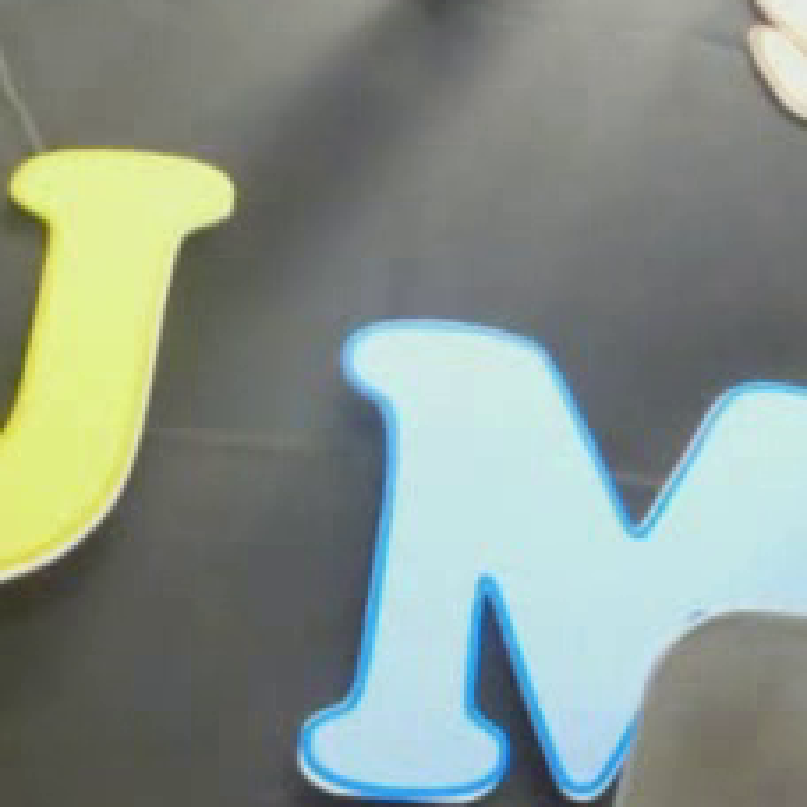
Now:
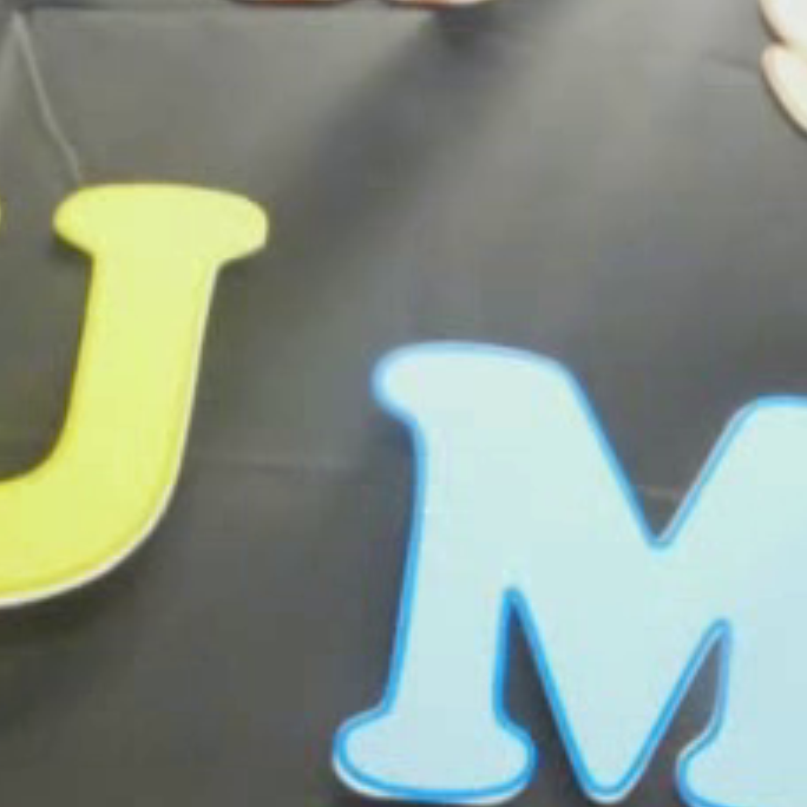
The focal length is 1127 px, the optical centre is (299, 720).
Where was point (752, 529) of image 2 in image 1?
[733, 516]
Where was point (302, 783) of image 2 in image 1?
[264, 780]
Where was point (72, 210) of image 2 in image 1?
[28, 176]
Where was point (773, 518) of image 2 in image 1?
[754, 506]
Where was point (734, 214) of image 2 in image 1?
[717, 194]
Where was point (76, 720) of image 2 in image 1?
[28, 714]
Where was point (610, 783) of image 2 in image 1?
[586, 781]
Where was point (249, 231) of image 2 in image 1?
[214, 200]
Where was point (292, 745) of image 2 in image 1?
[254, 739]
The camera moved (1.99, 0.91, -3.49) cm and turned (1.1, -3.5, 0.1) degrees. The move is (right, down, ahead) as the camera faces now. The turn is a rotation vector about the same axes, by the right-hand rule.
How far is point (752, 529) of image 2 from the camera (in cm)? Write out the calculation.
Same point in image 1: (733, 516)
Lens distortion: too large to triangulate
Depth ≈ 72.0 cm
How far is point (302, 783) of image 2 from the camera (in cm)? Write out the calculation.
Same point in image 1: (264, 780)
Lens distortion: too large to triangulate
Depth ≈ 71.4 cm
